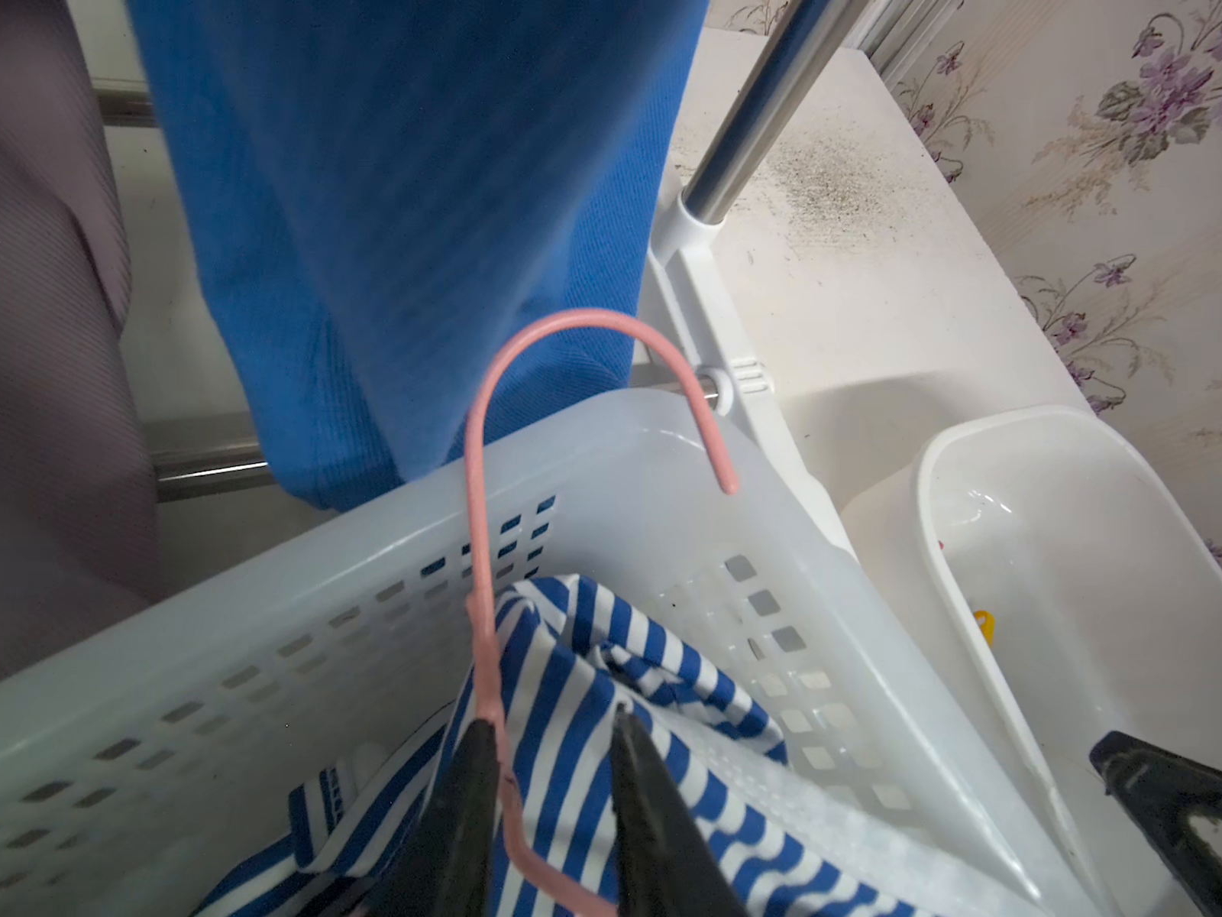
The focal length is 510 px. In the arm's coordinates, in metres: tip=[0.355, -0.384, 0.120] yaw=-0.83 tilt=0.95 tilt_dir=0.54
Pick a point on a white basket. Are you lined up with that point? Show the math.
White basket: at (85, 791)
Spot straight below the gripper: (540, 740)
Gap right in the image ≈ -0.085 m
Gap up in the image ≈ -0.007 m
Image right, in the arm's axes = (cos(yaw), sin(yaw)) = (cos(-0.83), sin(-0.83)) = (0.675, -0.738)
Image up, in the arm's axes = (-sin(yaw), cos(yaw)) = (0.738, 0.675)
Move = gap right * image right + gap up * image up = -0.085 * (0.675, -0.738) + (-0.007) * (0.738, 0.675) = (-0.063, 0.058) m
Target = tip + move = (0.355, -0.384) + (-0.063, 0.058) = (0.292, -0.326) m
Length of the move = sqrt((-0.063)^2 + 0.058^2) = 0.086 m
Lined up (within 0.02 m)? 0.086 >= 0.02, so no
